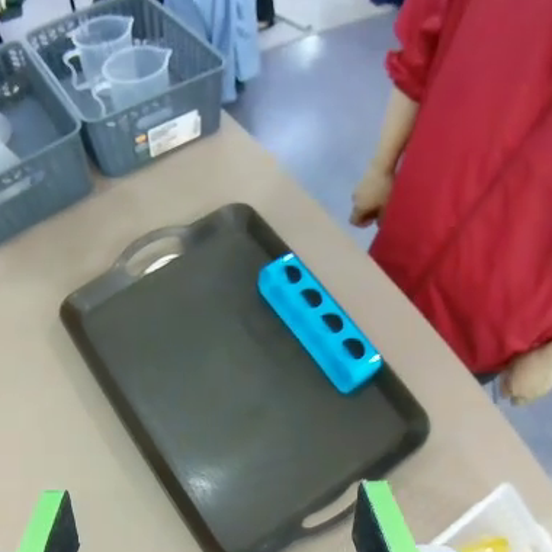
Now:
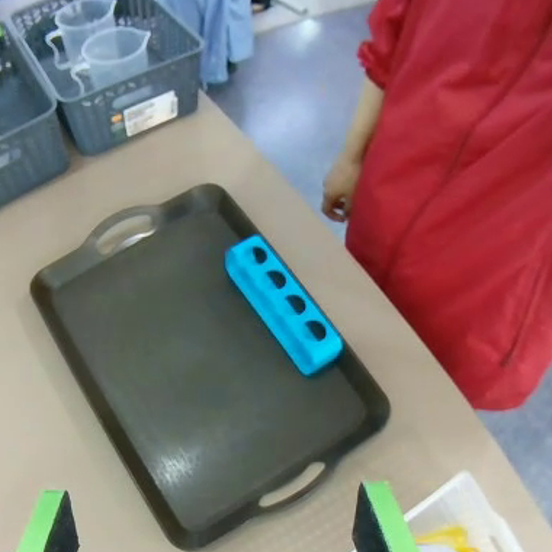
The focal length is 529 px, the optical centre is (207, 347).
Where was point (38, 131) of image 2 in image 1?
[62, 152]
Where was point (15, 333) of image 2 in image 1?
[44, 359]
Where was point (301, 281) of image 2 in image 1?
[336, 299]
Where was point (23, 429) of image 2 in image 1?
[57, 457]
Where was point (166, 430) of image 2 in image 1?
[205, 454]
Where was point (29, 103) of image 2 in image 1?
[49, 125]
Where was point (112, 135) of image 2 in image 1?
[136, 156]
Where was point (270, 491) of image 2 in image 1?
[314, 512]
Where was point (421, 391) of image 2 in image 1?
[458, 405]
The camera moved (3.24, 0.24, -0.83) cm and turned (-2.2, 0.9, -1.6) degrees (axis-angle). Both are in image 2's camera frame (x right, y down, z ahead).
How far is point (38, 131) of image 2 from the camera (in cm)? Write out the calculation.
In image 1: (62, 152)
Lens distortion: too large to triangulate
Depth ≈ 63.1 cm
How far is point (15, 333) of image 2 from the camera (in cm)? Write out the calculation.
In image 1: (44, 359)
Lens distortion: too large to triangulate
Depth ≈ 64.5 cm
